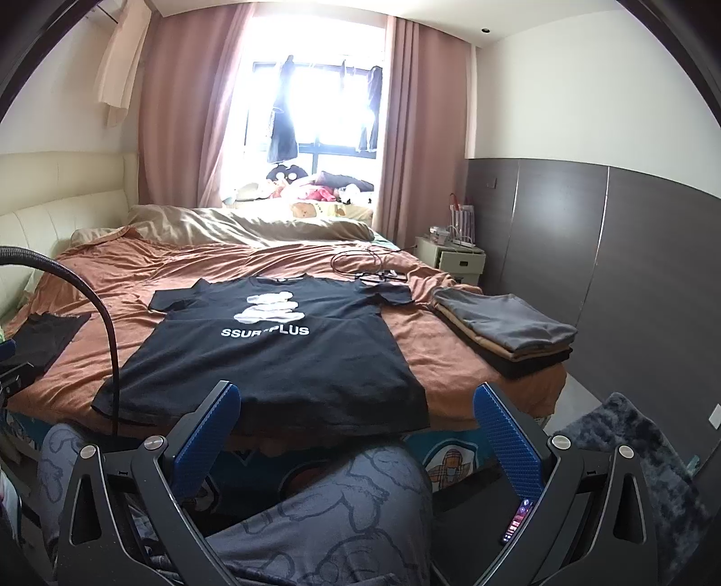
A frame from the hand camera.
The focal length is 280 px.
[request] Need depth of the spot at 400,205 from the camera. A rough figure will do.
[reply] 6 ft
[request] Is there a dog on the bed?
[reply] No, there isn't.
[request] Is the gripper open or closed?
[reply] The grippers are open.
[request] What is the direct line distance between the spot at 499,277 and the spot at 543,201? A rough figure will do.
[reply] 2 ft
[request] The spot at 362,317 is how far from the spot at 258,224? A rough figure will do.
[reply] 3 ft
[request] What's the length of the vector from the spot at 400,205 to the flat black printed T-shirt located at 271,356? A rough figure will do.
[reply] 6 ft
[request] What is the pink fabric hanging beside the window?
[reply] Curtains
